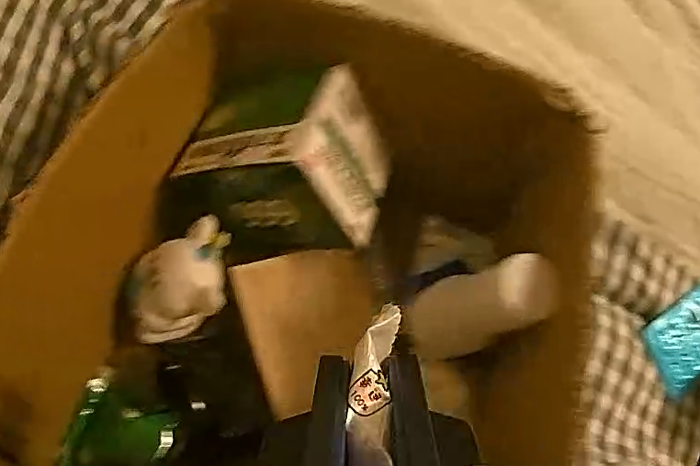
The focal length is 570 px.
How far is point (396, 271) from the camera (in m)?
0.308
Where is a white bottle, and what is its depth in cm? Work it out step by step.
Location: (458, 315)
Edge pixels: (473, 274), (494, 338)
Size in pixels = √((494 − 473)² + (338 − 274)²) = 67 px
Real size ≈ 2.9 cm
Depth = focal length × real size / size in pixels = 570 × 2.9 / 67 = 24.7 cm
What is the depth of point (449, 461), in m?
0.083
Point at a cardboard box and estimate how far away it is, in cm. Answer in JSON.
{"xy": [489, 145], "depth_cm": 29.3}
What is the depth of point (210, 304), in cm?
25.7
